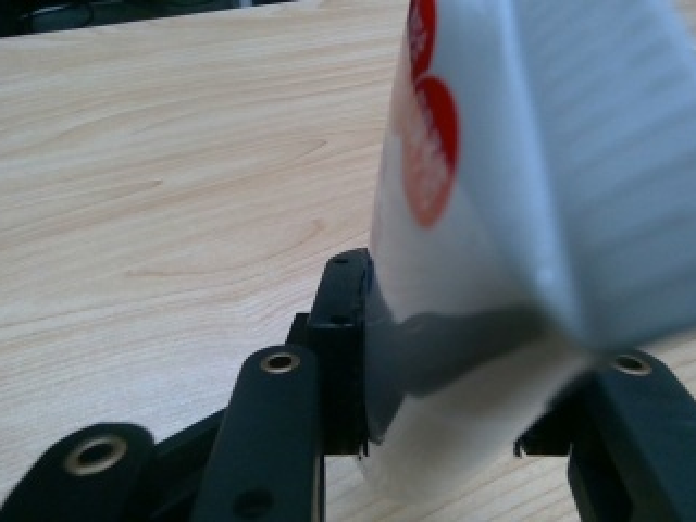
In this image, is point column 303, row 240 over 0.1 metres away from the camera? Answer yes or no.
yes
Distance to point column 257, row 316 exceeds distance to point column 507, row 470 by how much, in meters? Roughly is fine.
approx. 0.04 metres
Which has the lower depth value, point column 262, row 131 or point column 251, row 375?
point column 251, row 375
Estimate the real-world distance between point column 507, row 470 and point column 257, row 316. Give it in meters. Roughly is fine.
approx. 0.13 metres
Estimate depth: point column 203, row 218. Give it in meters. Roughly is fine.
approx. 0.26 metres
